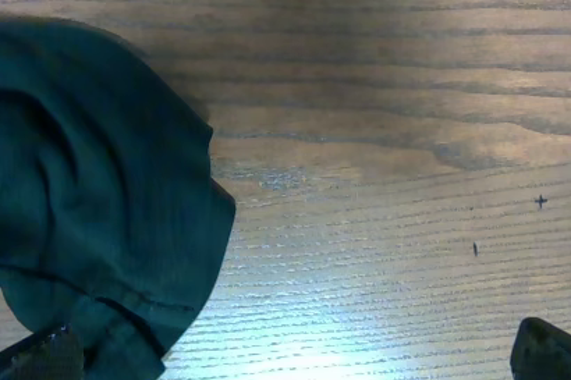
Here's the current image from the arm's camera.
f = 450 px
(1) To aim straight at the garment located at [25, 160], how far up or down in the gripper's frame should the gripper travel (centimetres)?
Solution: up by 0.6
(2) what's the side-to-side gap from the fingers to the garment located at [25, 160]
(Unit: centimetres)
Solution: left by 9.7
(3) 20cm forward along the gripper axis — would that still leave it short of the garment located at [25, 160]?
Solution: No.
